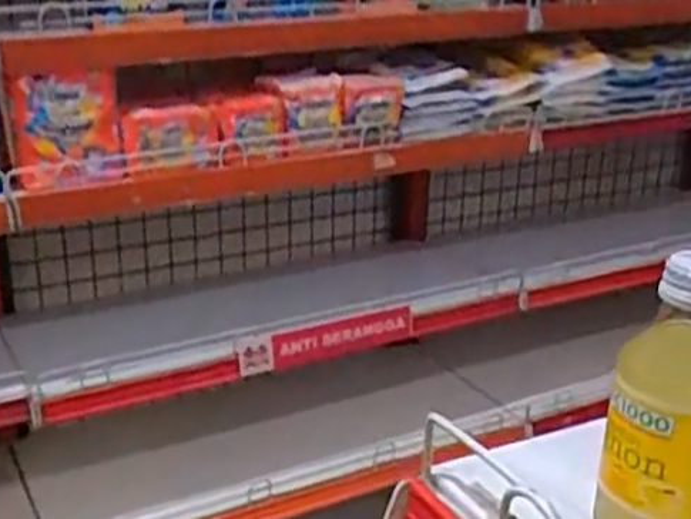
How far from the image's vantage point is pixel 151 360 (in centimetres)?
136.9

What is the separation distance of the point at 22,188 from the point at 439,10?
65.3cm

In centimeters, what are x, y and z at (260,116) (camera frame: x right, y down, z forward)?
(-12.6, -21.0, 135.7)

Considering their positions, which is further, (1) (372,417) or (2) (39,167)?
(1) (372,417)

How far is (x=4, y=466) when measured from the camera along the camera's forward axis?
1.564 m

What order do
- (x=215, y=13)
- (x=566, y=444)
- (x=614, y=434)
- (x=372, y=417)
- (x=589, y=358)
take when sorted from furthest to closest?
(x=589, y=358) > (x=372, y=417) > (x=215, y=13) > (x=566, y=444) > (x=614, y=434)

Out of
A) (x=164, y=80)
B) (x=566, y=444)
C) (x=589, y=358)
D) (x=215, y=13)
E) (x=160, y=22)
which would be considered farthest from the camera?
(x=589, y=358)

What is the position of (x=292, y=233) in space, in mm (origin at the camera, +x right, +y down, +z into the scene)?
(-103, -51, 1796)

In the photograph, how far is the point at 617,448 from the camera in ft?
1.211

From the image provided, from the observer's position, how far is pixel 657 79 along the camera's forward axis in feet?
5.316

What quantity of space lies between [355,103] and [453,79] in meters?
0.157

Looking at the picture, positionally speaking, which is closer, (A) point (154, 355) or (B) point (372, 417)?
(A) point (154, 355)

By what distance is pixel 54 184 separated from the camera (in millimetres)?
1187

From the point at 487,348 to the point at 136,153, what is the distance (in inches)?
43.04

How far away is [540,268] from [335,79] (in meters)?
0.591

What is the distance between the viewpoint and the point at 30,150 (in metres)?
1.186

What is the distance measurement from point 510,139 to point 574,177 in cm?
56.7

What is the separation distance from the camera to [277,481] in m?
1.491

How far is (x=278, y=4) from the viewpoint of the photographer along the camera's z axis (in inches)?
49.95

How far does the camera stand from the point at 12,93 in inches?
45.97

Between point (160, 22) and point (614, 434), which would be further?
point (160, 22)

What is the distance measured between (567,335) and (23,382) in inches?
47.77

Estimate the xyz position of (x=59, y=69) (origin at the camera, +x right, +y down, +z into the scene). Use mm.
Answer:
(-366, -243, 1169)
